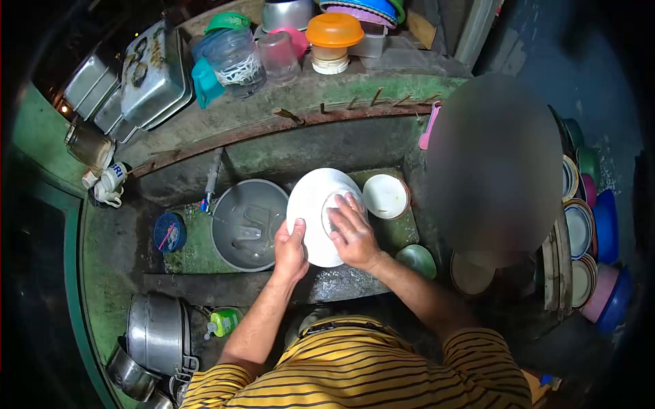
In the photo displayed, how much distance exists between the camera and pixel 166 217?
962 mm

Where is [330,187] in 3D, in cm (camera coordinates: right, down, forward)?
(0.5, -3.4, 44.9)

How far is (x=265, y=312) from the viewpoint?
1.170 feet

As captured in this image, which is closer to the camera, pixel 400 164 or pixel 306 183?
pixel 306 183

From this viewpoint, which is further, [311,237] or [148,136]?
[148,136]

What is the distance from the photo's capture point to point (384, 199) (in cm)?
91.4

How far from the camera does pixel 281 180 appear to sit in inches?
35.51

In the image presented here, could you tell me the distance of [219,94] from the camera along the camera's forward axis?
1.455 ft

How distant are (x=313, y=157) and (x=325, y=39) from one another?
1.641ft

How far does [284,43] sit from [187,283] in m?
0.917

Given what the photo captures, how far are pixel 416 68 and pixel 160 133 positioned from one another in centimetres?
77.4

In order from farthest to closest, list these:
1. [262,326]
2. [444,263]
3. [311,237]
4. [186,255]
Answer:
[186,255], [444,263], [311,237], [262,326]

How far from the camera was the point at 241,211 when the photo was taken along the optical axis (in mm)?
904

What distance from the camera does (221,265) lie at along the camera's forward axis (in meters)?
0.907

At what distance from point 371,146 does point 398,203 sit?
0.295 metres

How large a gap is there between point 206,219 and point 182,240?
7.99 inches

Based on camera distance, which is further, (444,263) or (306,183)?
(444,263)

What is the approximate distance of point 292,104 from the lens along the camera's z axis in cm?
51.8

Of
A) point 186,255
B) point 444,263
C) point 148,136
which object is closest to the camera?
point 148,136

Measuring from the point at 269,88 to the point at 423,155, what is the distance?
568 millimetres

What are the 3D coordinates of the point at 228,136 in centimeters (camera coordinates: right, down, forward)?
(-29.5, -19.8, 55.8)

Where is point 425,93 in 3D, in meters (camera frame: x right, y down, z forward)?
(0.285, -0.324, 0.512)

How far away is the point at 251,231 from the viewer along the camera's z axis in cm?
88.5
